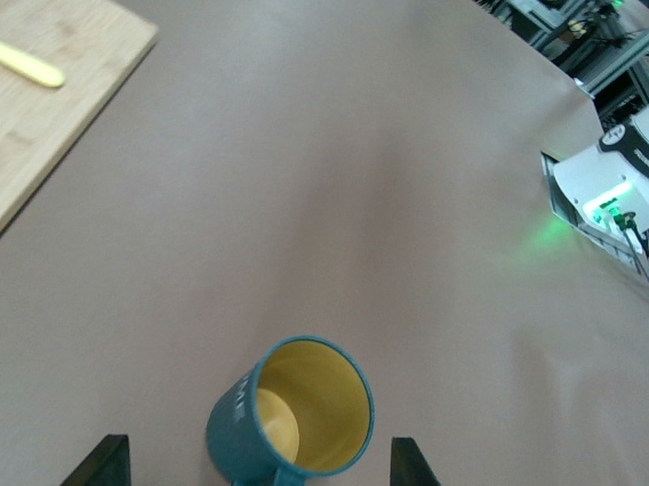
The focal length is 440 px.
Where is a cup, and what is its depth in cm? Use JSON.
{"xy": [293, 428], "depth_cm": 33.8}
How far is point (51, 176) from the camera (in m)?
0.359
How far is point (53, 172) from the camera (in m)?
0.361
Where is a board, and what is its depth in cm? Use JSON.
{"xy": [0, 148], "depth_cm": 33.2}
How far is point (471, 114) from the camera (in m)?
0.819
